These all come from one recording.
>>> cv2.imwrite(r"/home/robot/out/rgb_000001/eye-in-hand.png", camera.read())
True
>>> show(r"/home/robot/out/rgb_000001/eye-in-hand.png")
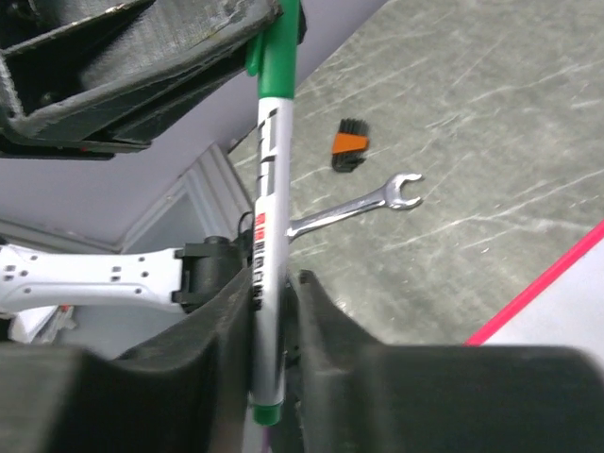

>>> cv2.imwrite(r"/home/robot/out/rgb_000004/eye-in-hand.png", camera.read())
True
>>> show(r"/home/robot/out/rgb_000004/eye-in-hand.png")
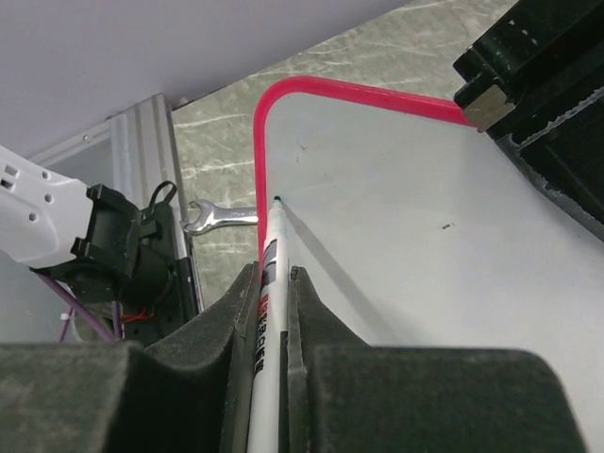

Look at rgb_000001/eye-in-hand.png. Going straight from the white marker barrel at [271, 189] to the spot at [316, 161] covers 469 millimeters.
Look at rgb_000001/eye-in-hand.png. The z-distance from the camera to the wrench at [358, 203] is 518 millimeters.
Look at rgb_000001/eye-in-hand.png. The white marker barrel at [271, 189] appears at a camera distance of 119 millimeters.
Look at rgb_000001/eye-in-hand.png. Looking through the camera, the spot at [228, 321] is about 94 millimeters away.
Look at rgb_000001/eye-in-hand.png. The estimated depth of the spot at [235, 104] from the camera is 658 millimeters.
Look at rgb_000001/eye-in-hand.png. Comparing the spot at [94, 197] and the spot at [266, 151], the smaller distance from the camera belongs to the spot at [266, 151].
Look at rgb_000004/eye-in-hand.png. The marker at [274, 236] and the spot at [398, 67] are 408 millimeters apart.
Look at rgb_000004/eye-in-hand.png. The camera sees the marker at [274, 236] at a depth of 158 millimeters.
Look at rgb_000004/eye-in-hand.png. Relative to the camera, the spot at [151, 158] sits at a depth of 540 millimeters.
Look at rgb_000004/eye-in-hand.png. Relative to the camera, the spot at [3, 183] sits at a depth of 263 millimeters.
